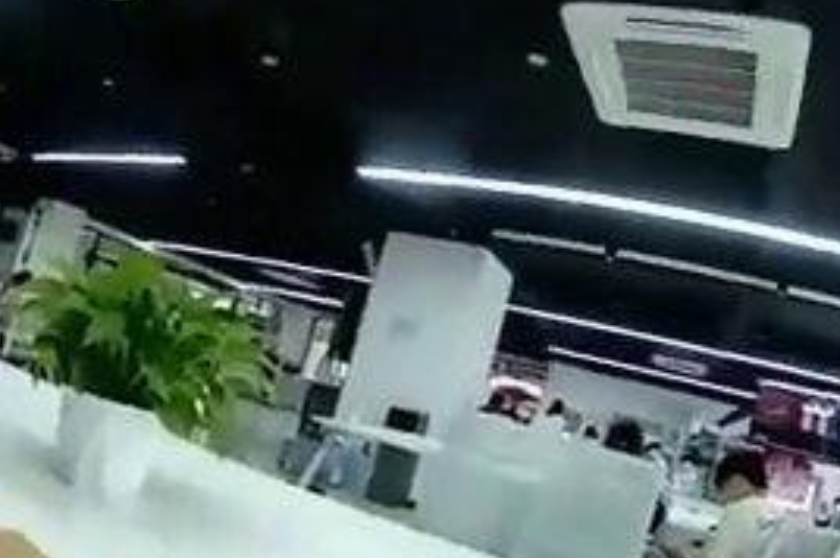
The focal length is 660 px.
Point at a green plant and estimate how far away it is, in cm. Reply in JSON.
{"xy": [120, 330], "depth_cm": 79.1}
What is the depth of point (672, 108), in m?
2.441
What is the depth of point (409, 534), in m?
1.122
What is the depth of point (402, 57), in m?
3.040
